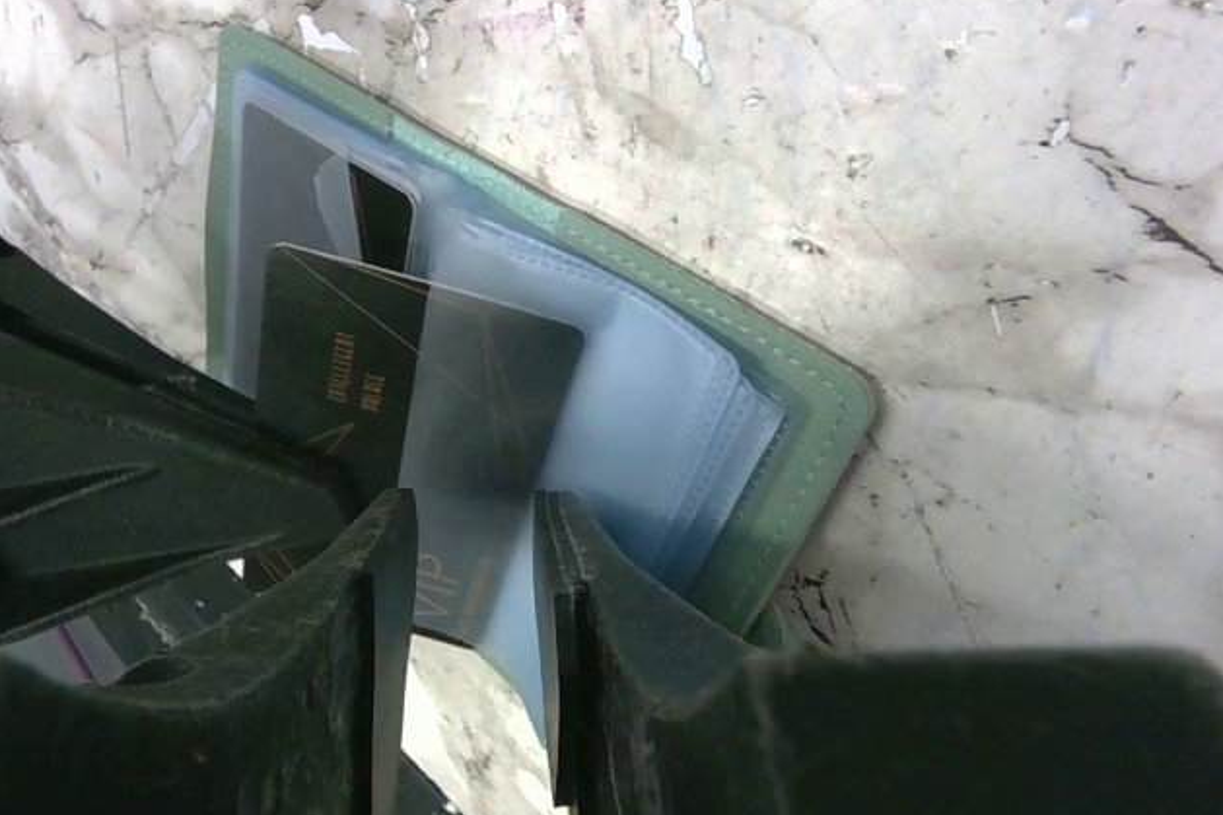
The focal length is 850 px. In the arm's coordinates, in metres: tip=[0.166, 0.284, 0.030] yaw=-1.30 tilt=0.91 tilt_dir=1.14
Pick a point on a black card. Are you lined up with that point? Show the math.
Black card: pixel (415, 376)
Spot straight below the gripper: (508, 490)
Gap right in the image ≈ -0.016 m
Gap up in the image ≈ 0.020 m
Image right, in the arm's axes = (cos(yaw), sin(yaw)) = (cos(-1.30), sin(-1.30)) = (0.267, -0.964)
Image up, in the arm's axes = (-sin(yaw), cos(yaw)) = (0.964, 0.267)
Move = gap right × image right + gap up × image up = -0.016 × (0.267, -0.964) + 0.020 × (0.964, 0.267) = (0.015, 0.021) m
Target = tip + move = (0.166, 0.284) + (0.015, 0.021) = (0.181, 0.305) m
Length of the move = √(0.015² + 0.021²) = 0.026 m
Lined up (within 0.02 m)? 0.026 ≥ 0.02, so no
